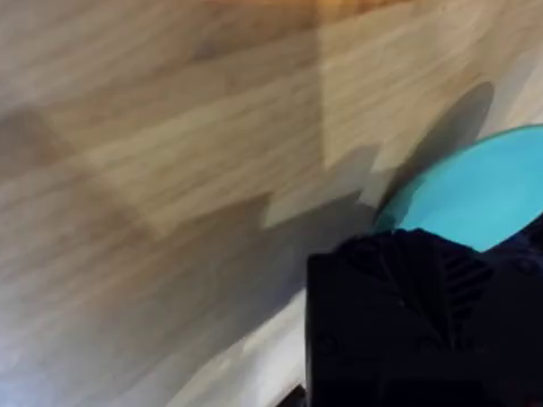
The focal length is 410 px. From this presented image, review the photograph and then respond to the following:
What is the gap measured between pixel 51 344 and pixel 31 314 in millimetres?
11

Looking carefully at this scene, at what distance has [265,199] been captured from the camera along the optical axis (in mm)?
108

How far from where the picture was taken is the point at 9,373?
0.261 ft

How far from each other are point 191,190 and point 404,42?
7.2 centimetres

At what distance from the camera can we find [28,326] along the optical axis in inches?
2.98

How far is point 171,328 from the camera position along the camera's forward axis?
0.114 meters

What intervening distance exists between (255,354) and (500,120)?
0.221 metres

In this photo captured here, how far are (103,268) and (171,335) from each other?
0.044 meters

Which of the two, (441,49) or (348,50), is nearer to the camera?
(348,50)

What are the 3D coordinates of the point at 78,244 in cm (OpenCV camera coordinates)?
(-3.3, 0.7, 7.2)

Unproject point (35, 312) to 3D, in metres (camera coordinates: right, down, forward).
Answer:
(-0.041, 0.019, 0.075)

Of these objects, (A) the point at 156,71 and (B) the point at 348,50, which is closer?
(A) the point at 156,71

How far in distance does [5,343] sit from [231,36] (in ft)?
0.214

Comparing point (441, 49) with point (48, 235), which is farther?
point (441, 49)

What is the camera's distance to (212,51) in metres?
0.068

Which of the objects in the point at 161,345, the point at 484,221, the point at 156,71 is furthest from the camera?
the point at 484,221

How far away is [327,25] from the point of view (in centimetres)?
8.4

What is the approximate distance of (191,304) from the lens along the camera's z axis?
0.114 m

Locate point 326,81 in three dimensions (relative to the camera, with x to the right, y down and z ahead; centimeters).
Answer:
(1.3, -2.8, 9.5)

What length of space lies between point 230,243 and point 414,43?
76mm

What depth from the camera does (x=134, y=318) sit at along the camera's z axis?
0.098m

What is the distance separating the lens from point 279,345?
0.680 ft

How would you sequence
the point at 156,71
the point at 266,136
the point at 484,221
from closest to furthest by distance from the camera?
the point at 156,71 → the point at 266,136 → the point at 484,221
